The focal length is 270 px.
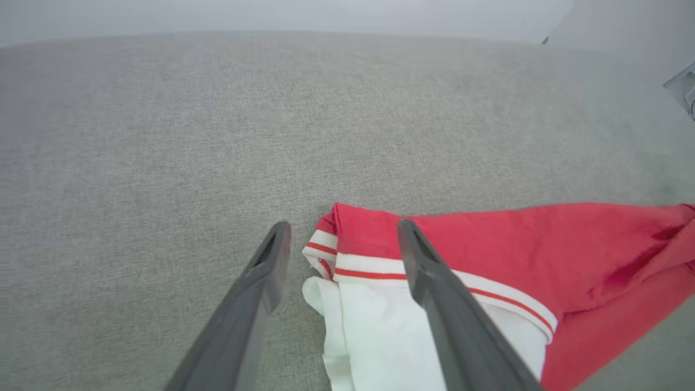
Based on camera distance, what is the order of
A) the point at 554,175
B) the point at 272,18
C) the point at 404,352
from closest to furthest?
1. the point at 404,352
2. the point at 554,175
3. the point at 272,18

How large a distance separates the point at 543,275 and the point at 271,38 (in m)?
0.346

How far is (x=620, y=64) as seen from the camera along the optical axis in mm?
449

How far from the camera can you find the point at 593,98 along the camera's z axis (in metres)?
0.349

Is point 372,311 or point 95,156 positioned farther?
point 95,156

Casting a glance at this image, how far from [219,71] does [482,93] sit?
278 millimetres

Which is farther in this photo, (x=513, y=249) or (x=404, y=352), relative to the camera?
(x=513, y=249)

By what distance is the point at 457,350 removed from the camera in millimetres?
60

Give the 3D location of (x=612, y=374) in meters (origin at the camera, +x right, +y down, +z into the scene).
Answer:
(0.213, 0.141, 0.200)

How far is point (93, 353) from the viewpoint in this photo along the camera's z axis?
13.9cm

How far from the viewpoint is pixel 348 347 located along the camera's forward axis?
149 millimetres

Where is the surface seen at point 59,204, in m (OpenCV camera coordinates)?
(-0.199, 0.002, 0.170)

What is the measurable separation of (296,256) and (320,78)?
0.182m

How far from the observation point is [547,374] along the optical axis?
0.178 m

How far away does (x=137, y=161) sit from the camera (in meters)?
0.192

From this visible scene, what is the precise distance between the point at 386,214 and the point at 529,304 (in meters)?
0.118

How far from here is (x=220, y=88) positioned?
0.238 m

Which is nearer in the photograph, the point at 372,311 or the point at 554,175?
the point at 372,311

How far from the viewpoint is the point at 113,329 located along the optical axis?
145mm

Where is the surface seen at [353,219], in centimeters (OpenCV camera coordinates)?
(0.3, 1.1, 17.9)

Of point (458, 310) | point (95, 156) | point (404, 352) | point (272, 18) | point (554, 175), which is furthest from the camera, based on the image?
point (272, 18)

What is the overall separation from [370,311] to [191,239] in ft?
0.411

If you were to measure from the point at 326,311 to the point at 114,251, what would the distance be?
14.1 cm
